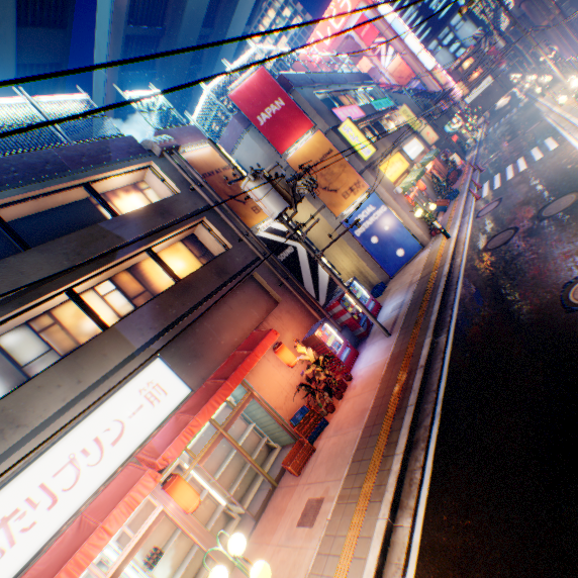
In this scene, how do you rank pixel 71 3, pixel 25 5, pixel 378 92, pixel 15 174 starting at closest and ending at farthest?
pixel 15 174
pixel 25 5
pixel 71 3
pixel 378 92

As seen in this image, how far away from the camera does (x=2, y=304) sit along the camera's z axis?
8.18 metres

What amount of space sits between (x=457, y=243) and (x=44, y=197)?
16755mm

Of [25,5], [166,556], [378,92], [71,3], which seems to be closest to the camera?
[166,556]

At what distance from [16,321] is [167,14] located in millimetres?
26425

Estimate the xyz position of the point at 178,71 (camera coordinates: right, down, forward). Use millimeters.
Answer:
(-9341, -18517, 27458)

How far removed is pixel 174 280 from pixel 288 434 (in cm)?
686

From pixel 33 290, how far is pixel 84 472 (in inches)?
185

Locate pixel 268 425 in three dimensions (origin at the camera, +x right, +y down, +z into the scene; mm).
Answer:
(-716, 4889, 11734)

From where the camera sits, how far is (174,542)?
9379mm

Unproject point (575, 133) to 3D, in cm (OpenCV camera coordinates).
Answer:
(1410, -763, 1514)

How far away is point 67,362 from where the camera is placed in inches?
329

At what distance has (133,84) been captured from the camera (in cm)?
2750

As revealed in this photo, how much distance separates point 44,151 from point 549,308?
49.9 feet

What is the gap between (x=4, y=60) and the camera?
18.9 metres

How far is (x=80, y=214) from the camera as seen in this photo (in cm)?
1150

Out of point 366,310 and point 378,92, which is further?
point 378,92

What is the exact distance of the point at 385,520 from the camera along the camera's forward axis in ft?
19.6

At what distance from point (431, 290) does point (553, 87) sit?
31496 mm

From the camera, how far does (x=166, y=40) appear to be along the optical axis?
2546cm

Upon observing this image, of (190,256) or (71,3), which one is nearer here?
(190,256)

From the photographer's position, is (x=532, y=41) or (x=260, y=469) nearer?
(x=260, y=469)

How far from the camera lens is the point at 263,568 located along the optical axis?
4453 millimetres
